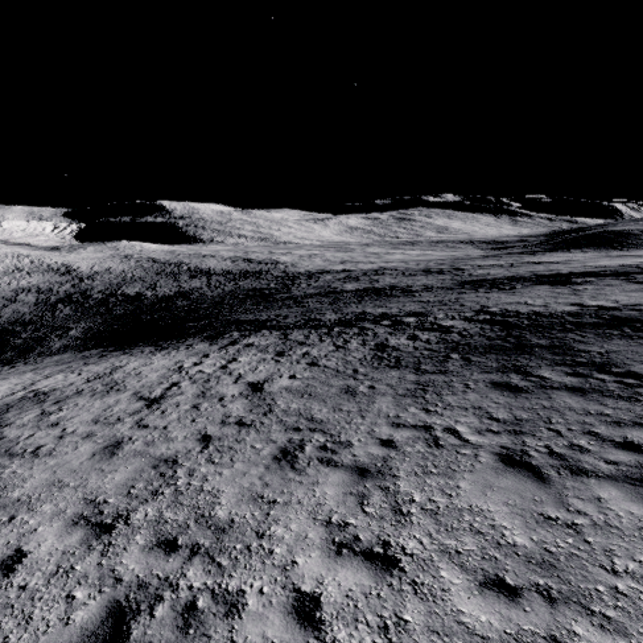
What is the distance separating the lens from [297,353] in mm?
18777

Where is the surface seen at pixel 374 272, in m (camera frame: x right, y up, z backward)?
(8.21, 7.19, -64.23)

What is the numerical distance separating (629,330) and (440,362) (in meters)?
6.47

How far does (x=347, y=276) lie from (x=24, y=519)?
57924 mm

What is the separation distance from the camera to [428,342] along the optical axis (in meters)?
16.9

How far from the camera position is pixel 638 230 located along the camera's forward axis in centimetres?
7069

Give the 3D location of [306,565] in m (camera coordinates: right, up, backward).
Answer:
(-0.16, -2.87, -4.78)

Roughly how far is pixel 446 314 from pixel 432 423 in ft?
49.4

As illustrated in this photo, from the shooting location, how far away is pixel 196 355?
2218 cm

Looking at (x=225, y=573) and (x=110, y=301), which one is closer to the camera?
(x=225, y=573)

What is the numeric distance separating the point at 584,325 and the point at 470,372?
21.2ft

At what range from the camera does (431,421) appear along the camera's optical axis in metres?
8.76

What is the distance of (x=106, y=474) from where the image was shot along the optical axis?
8.15 meters

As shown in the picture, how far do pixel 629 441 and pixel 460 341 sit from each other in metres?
9.52

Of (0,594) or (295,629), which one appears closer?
(295,629)

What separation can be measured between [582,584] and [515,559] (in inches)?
27.2

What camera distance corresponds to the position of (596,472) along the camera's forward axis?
5.91 meters

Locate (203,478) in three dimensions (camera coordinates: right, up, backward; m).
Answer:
(-2.04, -2.79, -7.45)

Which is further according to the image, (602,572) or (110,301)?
(110,301)

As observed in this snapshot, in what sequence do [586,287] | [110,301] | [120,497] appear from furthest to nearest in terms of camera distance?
[110,301] → [586,287] → [120,497]

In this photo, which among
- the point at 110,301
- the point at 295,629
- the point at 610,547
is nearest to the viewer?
the point at 295,629

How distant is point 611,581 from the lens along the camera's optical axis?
12.7 ft

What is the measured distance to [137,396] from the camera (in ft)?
47.2
